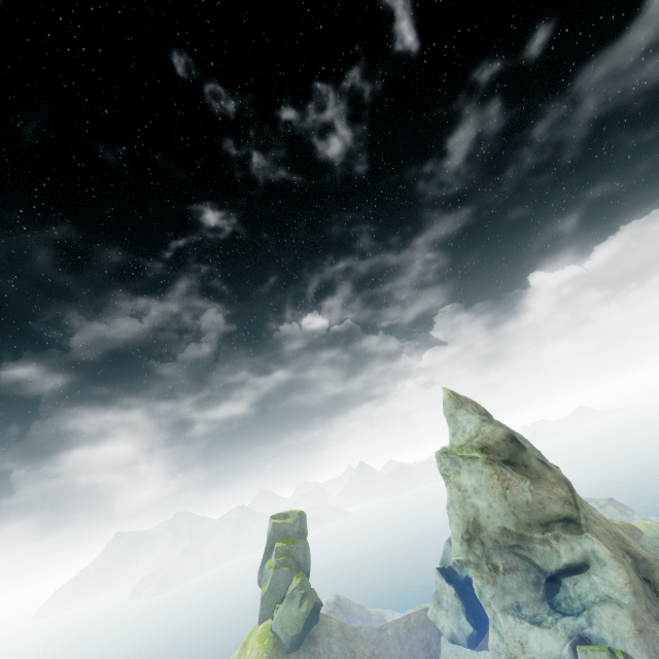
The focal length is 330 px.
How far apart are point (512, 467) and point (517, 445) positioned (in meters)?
2.41

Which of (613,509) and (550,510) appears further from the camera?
(613,509)

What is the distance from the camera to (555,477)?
3284cm

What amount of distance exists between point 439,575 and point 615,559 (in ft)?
90.5

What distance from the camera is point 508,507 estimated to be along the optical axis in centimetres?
3191

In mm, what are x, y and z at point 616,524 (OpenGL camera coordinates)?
(43080, -29313, -49500)

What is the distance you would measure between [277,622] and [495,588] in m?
34.7

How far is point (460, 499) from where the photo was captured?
1362 inches

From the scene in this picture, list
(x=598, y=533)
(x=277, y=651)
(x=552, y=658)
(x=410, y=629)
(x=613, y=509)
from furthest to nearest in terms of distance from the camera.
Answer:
(x=613, y=509) → (x=410, y=629) → (x=277, y=651) → (x=598, y=533) → (x=552, y=658)

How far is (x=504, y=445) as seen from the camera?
35.3 metres

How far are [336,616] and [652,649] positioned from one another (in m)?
57.7

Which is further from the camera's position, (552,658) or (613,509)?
(613,509)

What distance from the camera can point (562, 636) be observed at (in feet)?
83.4

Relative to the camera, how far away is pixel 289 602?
4972 centimetres

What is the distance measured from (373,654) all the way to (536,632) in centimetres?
3099

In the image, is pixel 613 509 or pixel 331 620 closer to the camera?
pixel 331 620

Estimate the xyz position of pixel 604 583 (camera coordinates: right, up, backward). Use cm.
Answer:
(2226, -2051, -2662)

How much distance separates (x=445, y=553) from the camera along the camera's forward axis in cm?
5094

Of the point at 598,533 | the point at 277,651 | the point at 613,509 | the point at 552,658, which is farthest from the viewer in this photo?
the point at 613,509

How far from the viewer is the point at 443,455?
3741 centimetres

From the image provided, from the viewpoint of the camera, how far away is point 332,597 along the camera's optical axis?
223 ft

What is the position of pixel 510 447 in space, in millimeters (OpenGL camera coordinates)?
(19281, -12579, -35156)

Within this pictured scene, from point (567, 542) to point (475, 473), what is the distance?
8.80 m
